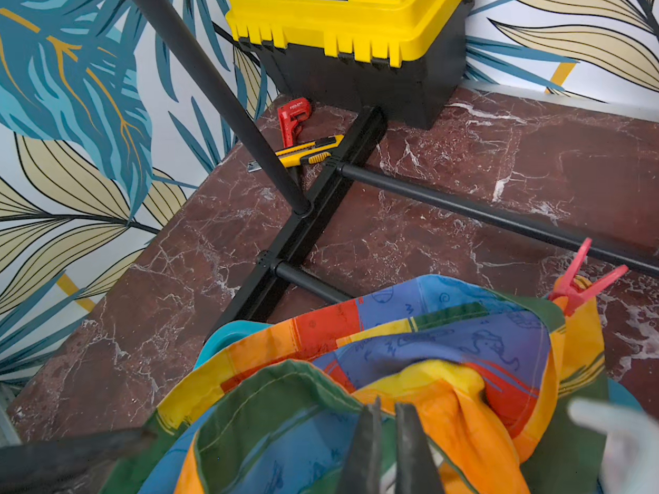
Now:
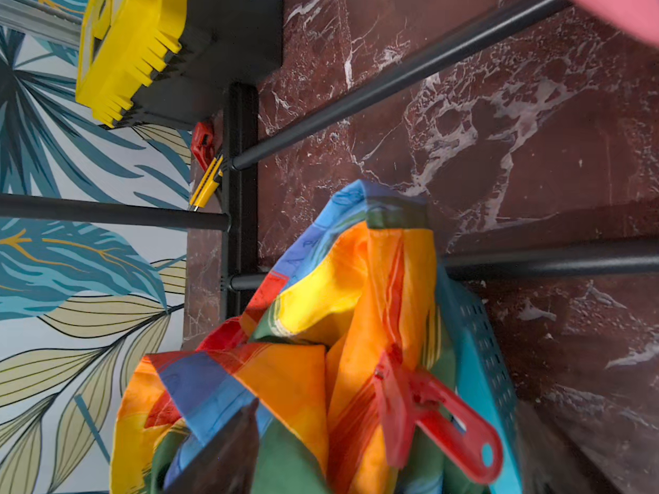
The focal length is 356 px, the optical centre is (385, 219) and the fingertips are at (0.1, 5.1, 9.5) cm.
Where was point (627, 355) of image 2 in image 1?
out of view
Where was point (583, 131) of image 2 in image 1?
out of view
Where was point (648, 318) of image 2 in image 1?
out of view
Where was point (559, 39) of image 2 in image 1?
out of view
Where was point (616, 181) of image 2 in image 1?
out of view
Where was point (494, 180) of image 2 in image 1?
[609, 367]
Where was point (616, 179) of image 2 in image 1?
out of view
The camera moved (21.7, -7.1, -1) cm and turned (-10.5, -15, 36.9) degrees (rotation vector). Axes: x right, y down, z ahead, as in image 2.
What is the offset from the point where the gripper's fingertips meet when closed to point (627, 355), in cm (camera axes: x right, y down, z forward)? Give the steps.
Match in image 1: out of view, so can't triangulate
Depth by eye ≈ 21.1 cm
Right of the camera ≈ 14.4 cm
Down from the camera ≈ 7.5 cm
Offset = (right, down, depth) - fingertips = (14.4, 7.5, 21.1) - (0.1, 5.1, 9.5) = (14.3, 2.4, 11.6) cm
Between the fingers? no
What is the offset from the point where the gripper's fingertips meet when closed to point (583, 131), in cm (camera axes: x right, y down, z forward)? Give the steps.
Match in image 1: out of view, so can't triangulate
Depth by eye ≈ 23.6 cm
Right of the camera ≈ 13.2 cm
Down from the camera ≈ -5.5 cm
Offset = (right, down, depth) - fingertips = (13.2, -5.5, 23.6) - (0.1, 5.1, 9.5) = (13.1, -10.6, 14.1) cm
Between the fingers? no
